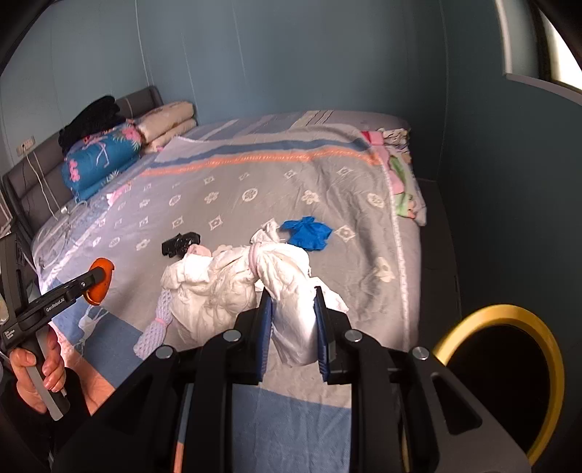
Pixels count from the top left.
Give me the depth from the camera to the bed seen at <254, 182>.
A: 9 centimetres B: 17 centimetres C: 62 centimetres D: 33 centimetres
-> C: 62 centimetres
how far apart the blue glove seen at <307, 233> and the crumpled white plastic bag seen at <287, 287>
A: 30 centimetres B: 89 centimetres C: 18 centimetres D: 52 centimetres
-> A: 30 centimetres
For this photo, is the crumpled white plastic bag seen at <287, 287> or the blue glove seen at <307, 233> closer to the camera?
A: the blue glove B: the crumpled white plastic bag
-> B: the crumpled white plastic bag
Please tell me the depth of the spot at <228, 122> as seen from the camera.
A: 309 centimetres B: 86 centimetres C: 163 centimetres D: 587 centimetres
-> C: 163 centimetres
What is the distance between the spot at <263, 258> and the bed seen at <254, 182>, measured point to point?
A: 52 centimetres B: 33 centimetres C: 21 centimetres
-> A: 52 centimetres
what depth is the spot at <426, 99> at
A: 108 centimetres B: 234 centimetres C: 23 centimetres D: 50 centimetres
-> A: 108 centimetres
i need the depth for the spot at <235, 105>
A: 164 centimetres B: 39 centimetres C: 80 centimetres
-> A: 164 centimetres
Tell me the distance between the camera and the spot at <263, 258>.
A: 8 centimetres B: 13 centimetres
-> B: 13 centimetres
